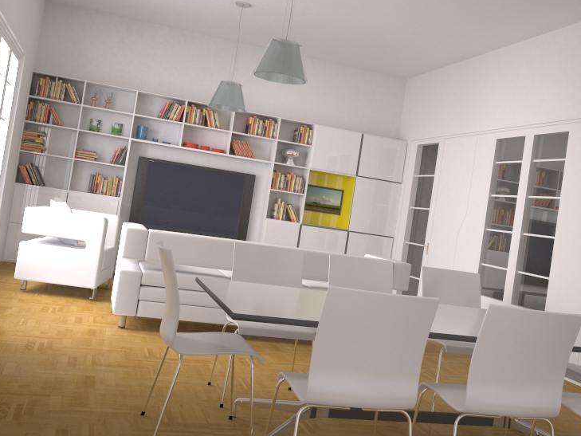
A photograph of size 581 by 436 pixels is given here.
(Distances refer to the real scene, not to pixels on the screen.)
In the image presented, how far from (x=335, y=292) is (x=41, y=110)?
7706mm

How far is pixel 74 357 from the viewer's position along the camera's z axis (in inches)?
191

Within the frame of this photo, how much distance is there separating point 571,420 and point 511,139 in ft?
12.6

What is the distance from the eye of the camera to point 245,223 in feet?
33.8

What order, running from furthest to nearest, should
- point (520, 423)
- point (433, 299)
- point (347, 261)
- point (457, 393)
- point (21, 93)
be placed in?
point (21, 93) → point (347, 261) → point (520, 423) → point (457, 393) → point (433, 299)

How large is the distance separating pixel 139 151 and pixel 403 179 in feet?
12.8

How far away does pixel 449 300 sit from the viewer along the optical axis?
16.5 feet

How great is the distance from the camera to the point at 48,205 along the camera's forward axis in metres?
9.40

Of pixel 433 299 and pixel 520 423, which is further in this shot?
pixel 520 423

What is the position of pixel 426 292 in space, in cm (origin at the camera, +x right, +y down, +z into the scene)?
(96, 52, 497)

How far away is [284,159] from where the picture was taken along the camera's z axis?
10486 millimetres

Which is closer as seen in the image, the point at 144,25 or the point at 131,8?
the point at 131,8

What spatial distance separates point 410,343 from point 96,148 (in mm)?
7771

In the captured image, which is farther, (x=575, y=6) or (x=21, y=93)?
(x=21, y=93)

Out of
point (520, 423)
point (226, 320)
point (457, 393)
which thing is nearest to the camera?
point (457, 393)

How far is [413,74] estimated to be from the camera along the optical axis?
34.8 ft

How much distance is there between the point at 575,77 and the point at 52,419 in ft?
18.8

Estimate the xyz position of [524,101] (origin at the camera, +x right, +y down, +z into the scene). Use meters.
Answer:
(2.61, -1.30, 7.73)

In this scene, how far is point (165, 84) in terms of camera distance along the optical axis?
1008 cm

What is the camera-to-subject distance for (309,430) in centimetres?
394

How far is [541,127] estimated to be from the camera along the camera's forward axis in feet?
24.1

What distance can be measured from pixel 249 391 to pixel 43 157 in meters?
6.20

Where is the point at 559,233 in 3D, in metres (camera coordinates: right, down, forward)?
(2.65, 0.15, 6.83)
